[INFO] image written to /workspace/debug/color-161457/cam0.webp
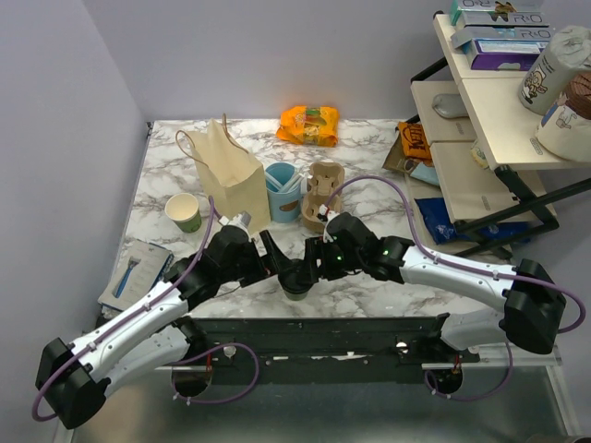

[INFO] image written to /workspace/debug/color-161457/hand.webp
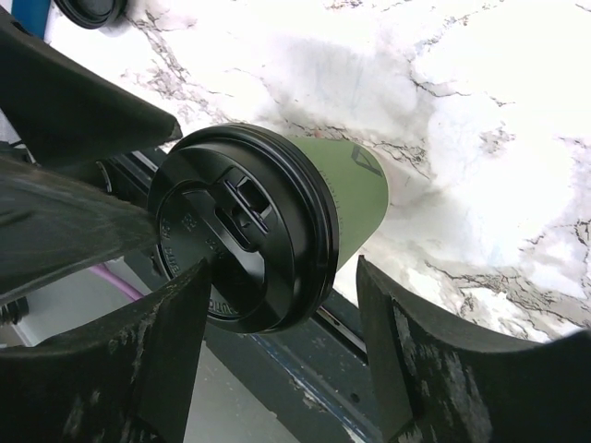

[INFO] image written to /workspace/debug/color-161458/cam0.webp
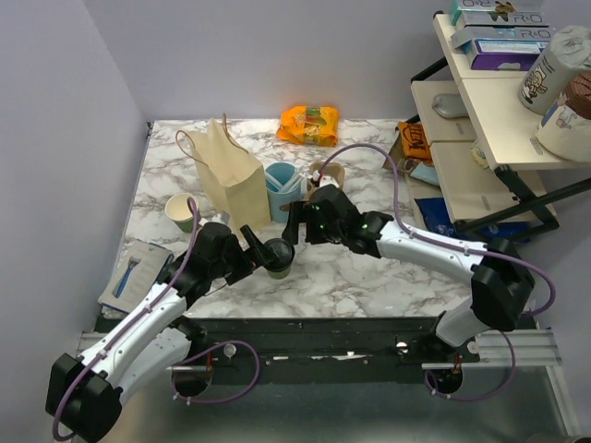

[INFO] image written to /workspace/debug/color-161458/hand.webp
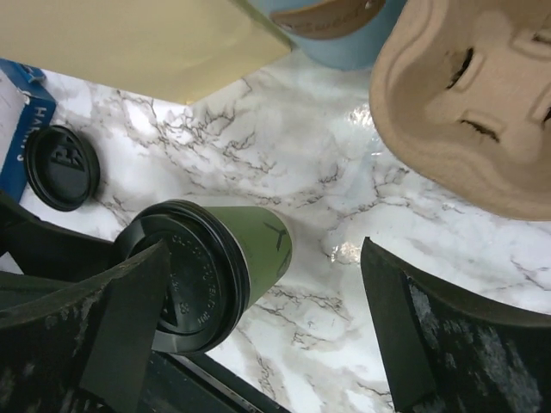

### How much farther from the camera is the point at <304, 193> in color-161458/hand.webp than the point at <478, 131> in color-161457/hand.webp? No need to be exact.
80mm

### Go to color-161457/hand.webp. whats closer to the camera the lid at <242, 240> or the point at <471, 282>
the lid at <242, 240>

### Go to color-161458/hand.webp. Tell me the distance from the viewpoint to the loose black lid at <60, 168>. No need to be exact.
376mm

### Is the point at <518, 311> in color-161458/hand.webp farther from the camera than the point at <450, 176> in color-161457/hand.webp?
no

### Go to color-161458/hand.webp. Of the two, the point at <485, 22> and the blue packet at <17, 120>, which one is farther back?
the blue packet at <17, 120>

